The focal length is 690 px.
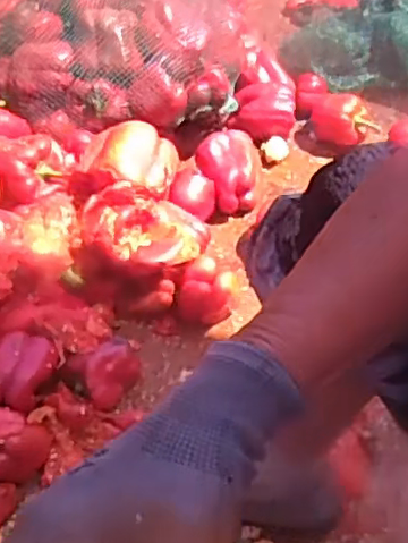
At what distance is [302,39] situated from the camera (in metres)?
1.227

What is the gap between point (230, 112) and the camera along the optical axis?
1.118 m

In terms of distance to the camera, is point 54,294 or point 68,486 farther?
point 54,294

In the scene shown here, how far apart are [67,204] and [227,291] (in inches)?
10.05

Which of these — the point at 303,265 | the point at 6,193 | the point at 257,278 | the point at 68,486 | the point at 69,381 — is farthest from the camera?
the point at 6,193

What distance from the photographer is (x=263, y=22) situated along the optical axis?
4.612 ft

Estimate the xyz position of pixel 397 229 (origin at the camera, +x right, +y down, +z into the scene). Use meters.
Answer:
(0.087, -0.019, 0.305)

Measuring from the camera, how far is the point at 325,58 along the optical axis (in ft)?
4.114

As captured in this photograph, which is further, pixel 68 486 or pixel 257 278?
pixel 257 278

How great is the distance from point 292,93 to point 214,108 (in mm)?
167

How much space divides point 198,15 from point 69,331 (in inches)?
24.47

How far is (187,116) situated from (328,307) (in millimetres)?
829

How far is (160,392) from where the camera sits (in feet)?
2.798

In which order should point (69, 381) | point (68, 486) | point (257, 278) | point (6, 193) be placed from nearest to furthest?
point (68, 486), point (257, 278), point (69, 381), point (6, 193)

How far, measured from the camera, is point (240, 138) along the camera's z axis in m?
1.073

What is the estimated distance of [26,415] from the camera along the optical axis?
0.768 m

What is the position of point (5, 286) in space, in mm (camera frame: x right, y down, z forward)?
(-237, 16, 835)

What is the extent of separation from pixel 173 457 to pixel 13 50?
3.092 ft

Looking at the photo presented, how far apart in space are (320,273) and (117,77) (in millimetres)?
779

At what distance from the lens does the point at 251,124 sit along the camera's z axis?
1.124m

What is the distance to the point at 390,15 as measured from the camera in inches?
48.13

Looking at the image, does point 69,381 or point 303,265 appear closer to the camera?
point 303,265

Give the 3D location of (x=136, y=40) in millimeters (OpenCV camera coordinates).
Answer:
(-99, -344, 1010)
